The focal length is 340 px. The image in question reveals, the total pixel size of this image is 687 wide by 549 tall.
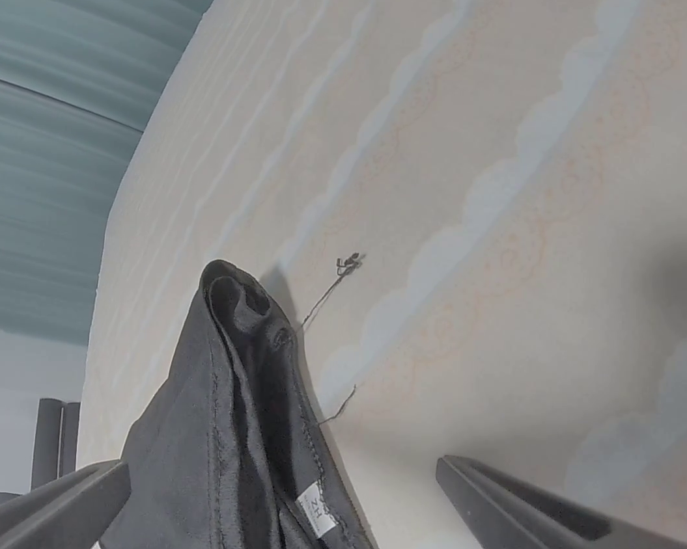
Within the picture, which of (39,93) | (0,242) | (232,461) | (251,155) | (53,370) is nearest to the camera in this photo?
(232,461)

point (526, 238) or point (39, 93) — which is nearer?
point (526, 238)

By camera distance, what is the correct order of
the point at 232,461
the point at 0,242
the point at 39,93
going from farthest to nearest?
the point at 0,242 → the point at 39,93 → the point at 232,461

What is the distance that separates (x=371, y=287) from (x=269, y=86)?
8.47 inches

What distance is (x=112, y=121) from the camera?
3.998 feet

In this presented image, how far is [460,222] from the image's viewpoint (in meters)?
0.113

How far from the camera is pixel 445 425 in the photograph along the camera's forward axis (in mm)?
96

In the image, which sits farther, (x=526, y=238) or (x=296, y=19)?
(x=296, y=19)

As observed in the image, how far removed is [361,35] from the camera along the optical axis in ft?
0.597

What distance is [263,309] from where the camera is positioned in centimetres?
15.8

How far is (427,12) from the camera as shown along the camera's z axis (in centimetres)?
14.7

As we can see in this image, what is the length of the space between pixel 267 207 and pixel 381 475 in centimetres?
15.9

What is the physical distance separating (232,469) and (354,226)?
0.112m

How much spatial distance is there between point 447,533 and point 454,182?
11.2cm

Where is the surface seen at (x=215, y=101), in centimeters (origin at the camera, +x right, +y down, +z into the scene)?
(-15.0, -21.9, 37.6)

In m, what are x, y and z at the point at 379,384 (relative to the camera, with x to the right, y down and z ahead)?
(0.013, 0.038, 0.116)

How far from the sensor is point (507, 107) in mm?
109

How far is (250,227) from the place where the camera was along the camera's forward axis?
0.213 metres

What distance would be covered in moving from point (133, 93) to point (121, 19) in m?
0.324

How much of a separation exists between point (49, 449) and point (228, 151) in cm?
228.1

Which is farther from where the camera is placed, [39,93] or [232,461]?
[39,93]

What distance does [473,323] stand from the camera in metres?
0.101

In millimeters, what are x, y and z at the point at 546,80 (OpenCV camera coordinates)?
(70, -65, 100)
